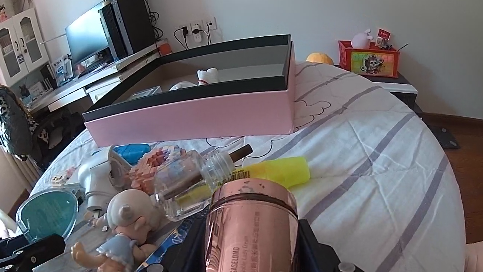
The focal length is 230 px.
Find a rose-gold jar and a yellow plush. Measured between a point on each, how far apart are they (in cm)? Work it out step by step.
Rose-gold jar: at (252, 226), depth ≈ 9.4 cm
Yellow plush: at (317, 56), depth ≈ 101.8 cm
Gap across the image ≈ 68.9 cm
Depth gap = 101.8 − 9.4 = 92.4 cm
Total distance = √(gap across the image² + depth gap²) = √(68.9² + 92.4²) = 115.3 cm
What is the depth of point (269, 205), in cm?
10.2
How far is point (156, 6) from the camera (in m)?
1.143
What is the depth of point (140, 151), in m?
0.228
